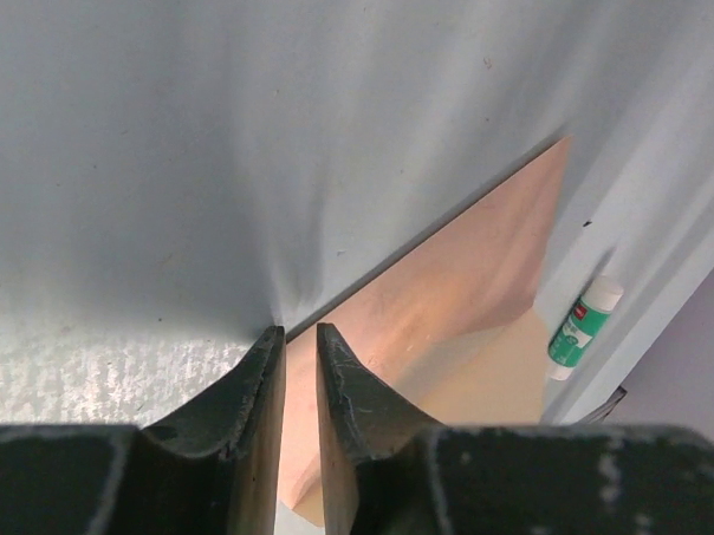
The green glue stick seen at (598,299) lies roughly 24.0 centimetres from the fingertips.
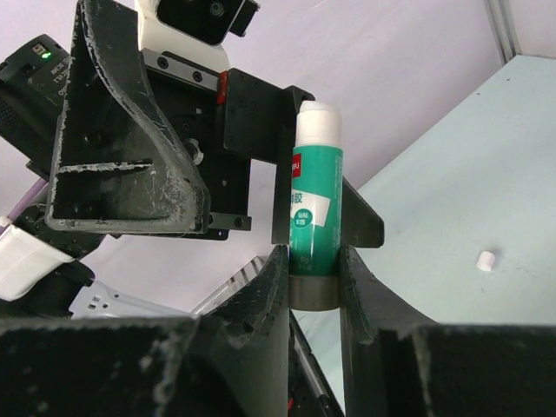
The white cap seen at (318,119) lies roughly 5.2 centimetres from the fingertips.
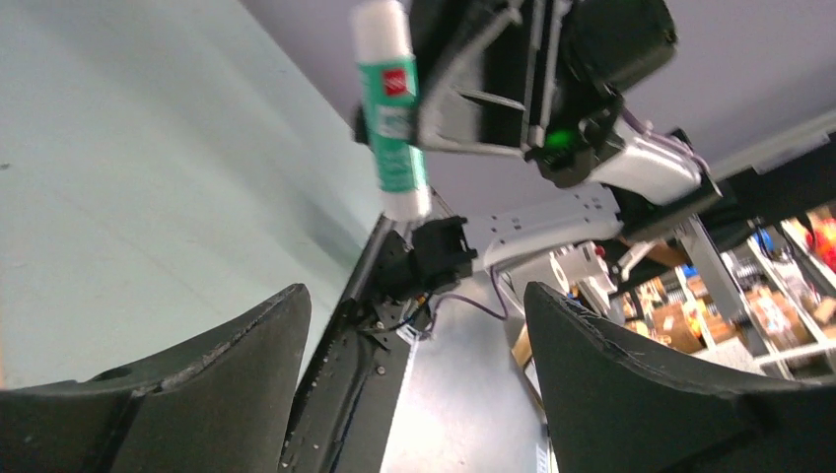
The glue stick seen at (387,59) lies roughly 7.9 centimetres from the fingertips.
